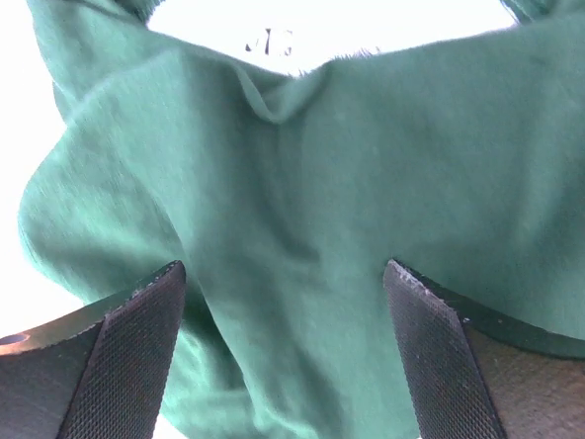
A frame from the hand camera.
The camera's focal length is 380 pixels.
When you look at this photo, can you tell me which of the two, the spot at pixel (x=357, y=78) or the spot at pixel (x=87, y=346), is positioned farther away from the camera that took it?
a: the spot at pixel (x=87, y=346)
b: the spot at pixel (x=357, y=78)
b
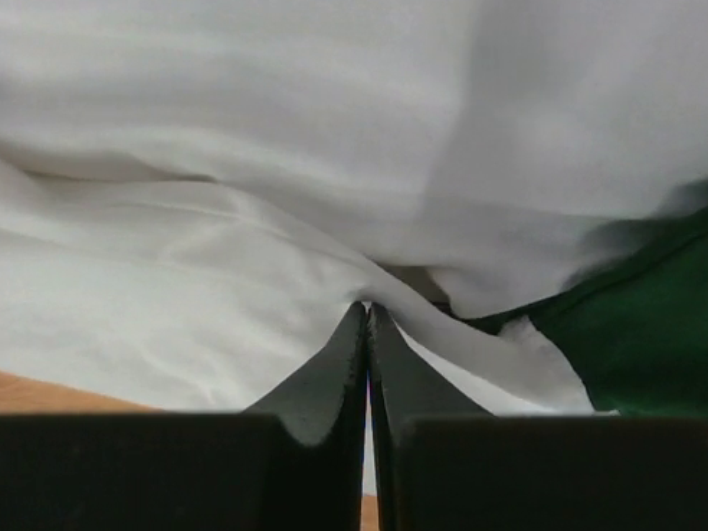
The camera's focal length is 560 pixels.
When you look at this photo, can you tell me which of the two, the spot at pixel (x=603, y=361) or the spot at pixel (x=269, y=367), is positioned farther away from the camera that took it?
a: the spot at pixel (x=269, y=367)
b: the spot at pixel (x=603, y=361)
a
